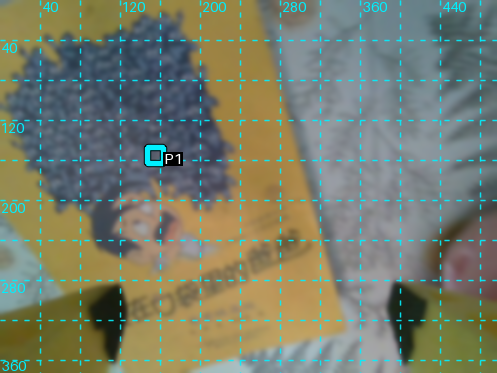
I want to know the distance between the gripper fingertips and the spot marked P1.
Approx. 84mm

